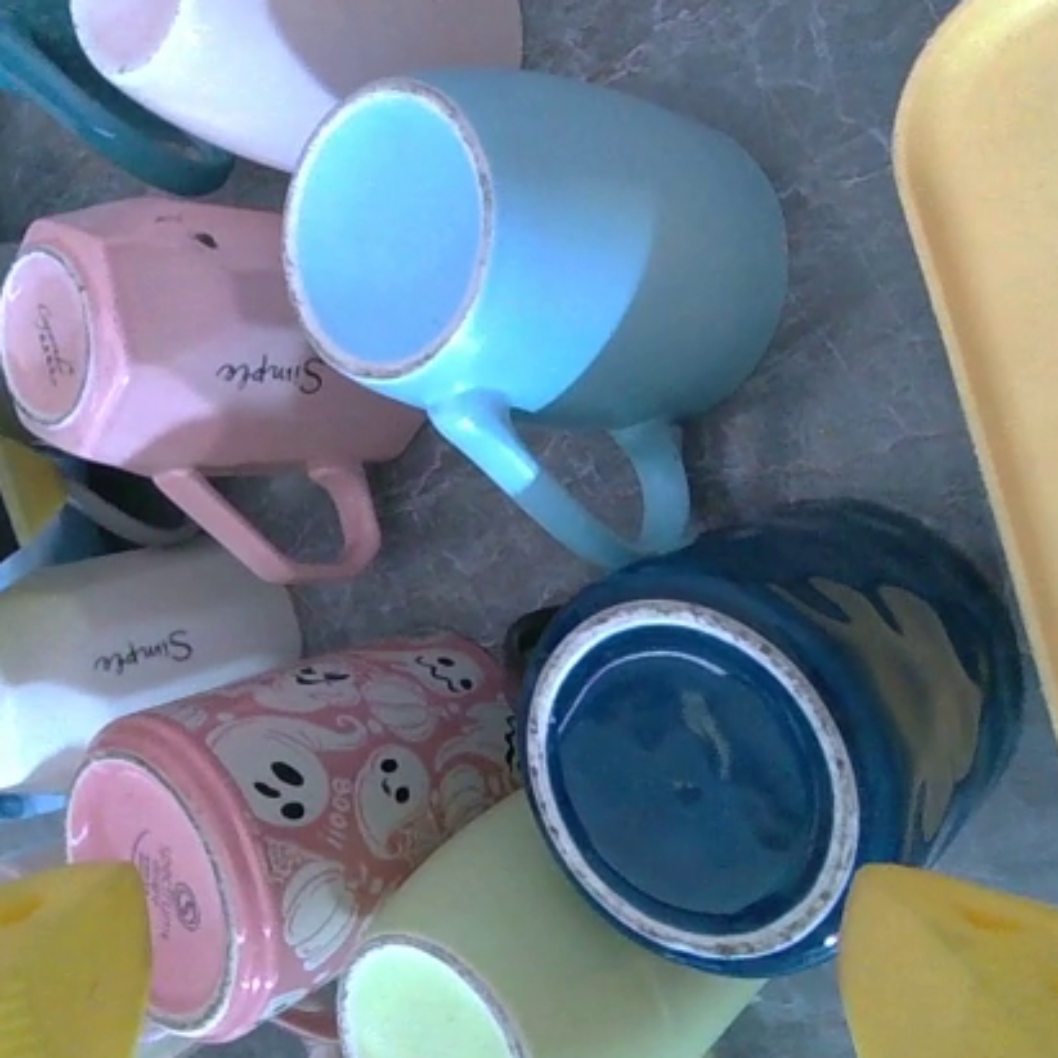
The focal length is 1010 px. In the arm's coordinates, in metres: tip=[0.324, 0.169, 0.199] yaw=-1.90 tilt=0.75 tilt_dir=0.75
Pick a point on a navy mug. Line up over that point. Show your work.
Navy mug: pixel (704, 786)
Spot straight below the gripper: (898, 663)
Offset right in the image ≈ -0.030 m
Offset up in the image ≈ -0.026 m
Image right, in the arm's axes = (cos(yaw), sin(yaw)) = (cos(-1.90), sin(-1.90)) = (-0.323, -0.946)
Image up, in the arm's axes = (-sin(yaw), cos(yaw)) = (0.946, -0.323)
Move = offset right × image right + offset up × image up = -0.030 × (-0.323, -0.946) + (-0.026) × (0.946, -0.323) = (-0.015, 0.037) m
New position = tip + move = (0.324, 0.169) + (-0.015, 0.037) = (0.309, 0.206) m
Length of the move = √((-0.015)² + 0.037²) = 0.040 m
Lined up already (within 0.02 m)? 0.040 ≥ 0.02, so no
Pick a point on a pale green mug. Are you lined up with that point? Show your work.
Pale green mug: pixel (433, 1046)
Spot straight below the gripper: (898, 663)
Offset right in the image ≈ -0.083 m
Offset up in the image ≈ -0.092 m
Image right, in the arm's axes = (cos(yaw), sin(yaw)) = (cos(-1.90), sin(-1.90)) = (-0.323, -0.946)
Image up, in the arm's axes = (-sin(yaw), cos(yaw)) = (0.946, -0.323)
Move = offset right × image right + offset up × image up = -0.083 × (-0.323, -0.946) + (-0.092) × (0.946, -0.323) = (-0.060, 0.108) m
New position = tip + move = (0.324, 0.169) + (-0.060, 0.108) = (0.264, 0.277) m
Length of the move = √((-0.060)² + 0.108²) = 0.124 m
Lined up (within 0.02 m)? 0.124 ≥ 0.02, so no
